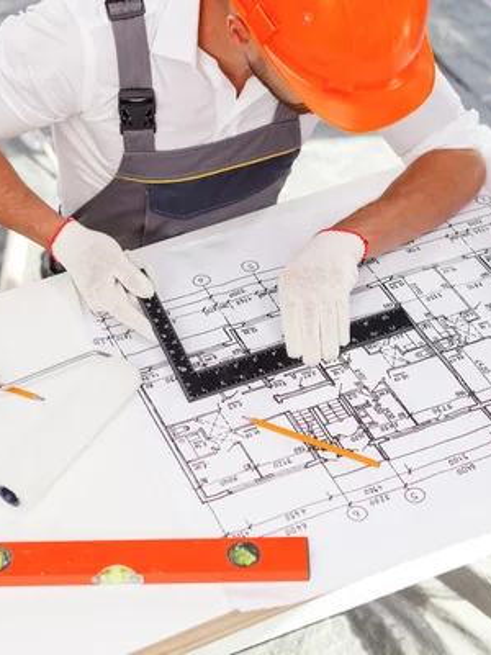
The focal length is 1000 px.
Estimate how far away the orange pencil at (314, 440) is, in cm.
170.1
